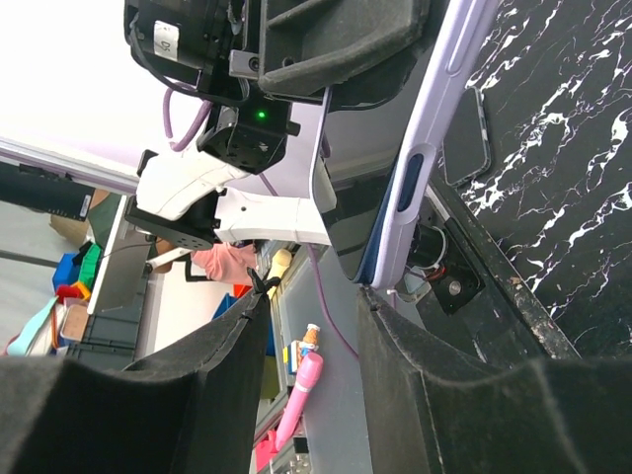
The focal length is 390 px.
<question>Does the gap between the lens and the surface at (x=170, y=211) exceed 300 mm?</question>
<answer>yes</answer>
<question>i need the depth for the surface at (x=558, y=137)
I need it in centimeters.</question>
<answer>45 cm from the camera.</answer>
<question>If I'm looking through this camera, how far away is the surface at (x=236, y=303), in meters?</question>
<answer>About 0.12 m.</answer>
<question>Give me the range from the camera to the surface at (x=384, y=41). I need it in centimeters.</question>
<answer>Estimated at 10 cm.</answer>
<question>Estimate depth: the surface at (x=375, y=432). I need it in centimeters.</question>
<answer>Its depth is about 10 cm.</answer>
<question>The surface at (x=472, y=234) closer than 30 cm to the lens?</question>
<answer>no</answer>
